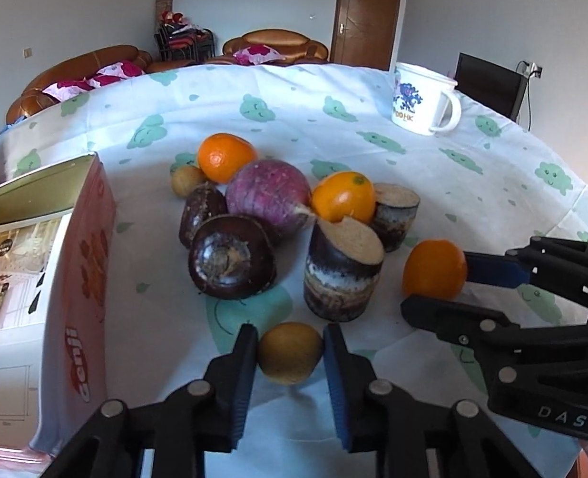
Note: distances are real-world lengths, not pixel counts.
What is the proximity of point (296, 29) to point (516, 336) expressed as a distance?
14.335 ft

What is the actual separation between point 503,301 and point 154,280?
222 mm

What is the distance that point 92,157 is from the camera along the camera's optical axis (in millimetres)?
169

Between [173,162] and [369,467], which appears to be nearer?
[369,467]

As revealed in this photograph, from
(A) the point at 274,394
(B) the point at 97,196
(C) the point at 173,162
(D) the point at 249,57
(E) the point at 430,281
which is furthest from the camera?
(D) the point at 249,57

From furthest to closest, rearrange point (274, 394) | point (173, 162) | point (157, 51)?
point (157, 51) → point (173, 162) → point (274, 394)

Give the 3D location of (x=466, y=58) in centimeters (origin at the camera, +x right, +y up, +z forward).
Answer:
(113.9, 122.5, 140.5)

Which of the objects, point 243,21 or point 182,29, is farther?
point 243,21

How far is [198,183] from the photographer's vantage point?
0.203 metres

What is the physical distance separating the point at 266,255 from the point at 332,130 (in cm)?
24.9

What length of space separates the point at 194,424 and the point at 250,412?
48mm

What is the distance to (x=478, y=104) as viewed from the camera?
1.423ft

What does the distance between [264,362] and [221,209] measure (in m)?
0.087

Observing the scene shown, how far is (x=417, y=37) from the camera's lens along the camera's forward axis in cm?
279.9

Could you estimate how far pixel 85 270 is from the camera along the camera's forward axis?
0.118 meters

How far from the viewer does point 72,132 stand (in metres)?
0.270

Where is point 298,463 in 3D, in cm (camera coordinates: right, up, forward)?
(0.2, -8.6, 8.7)

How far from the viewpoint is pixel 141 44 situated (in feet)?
9.166

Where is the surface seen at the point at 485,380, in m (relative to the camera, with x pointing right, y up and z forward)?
(0.075, -0.053, 0.085)

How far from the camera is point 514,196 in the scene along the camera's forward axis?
28.0 centimetres

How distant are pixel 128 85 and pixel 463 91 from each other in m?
1.982

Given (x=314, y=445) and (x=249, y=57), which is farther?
(x=249, y=57)

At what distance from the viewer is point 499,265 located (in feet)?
0.432
